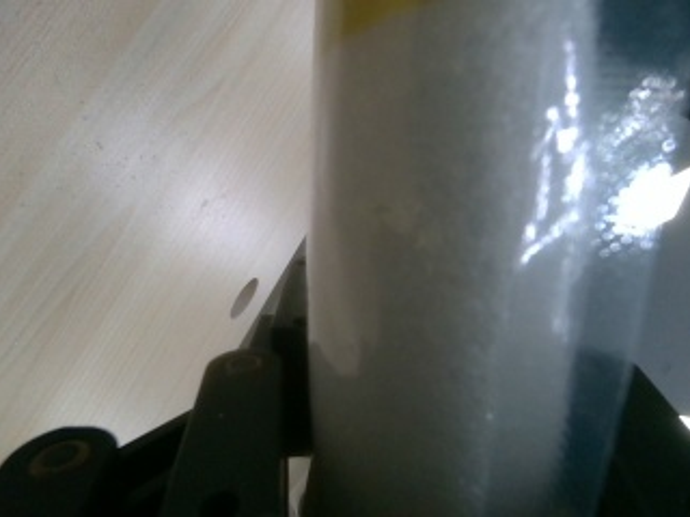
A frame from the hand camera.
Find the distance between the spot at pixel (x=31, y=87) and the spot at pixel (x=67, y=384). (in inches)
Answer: Around 5.7 in
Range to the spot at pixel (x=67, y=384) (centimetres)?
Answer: Around 22.8 cm
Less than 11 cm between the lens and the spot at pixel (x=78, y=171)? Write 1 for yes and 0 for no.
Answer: 0
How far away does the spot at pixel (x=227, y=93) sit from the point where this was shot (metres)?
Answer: Around 0.234 m
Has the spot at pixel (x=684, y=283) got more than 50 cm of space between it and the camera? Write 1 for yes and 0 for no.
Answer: 1
